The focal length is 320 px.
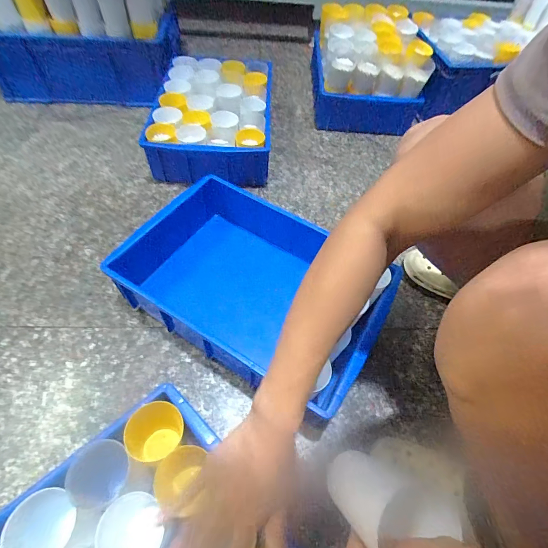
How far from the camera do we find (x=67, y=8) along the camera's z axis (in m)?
0.713

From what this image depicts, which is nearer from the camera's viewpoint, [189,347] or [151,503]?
[151,503]

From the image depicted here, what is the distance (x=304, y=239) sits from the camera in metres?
0.622

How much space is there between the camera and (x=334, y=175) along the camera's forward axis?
79.6cm

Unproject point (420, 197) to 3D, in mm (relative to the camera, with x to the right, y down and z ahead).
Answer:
(116, -61, 253)

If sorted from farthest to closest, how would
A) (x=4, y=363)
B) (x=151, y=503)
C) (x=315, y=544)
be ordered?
(x=4, y=363), (x=315, y=544), (x=151, y=503)

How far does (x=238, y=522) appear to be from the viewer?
29.2 cm

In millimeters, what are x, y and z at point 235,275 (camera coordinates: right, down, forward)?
(-74, 2, 616)

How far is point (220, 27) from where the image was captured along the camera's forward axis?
1.162 m

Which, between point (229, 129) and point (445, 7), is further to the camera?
point (445, 7)

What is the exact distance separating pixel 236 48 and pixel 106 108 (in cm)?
57.4

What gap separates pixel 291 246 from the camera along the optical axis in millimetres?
637

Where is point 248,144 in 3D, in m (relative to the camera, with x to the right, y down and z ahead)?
(-0.054, -0.278, 0.685)

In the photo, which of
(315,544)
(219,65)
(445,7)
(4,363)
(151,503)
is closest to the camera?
(151,503)

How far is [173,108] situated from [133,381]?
1.890ft

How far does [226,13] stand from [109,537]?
140.3 cm

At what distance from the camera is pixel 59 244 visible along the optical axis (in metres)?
0.624

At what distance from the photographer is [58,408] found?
0.464 metres

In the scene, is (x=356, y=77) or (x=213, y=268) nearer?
(x=213, y=268)

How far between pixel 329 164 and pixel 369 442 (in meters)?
0.634

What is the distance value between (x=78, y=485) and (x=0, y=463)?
19.8 centimetres

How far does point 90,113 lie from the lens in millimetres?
859

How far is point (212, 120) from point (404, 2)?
0.751m
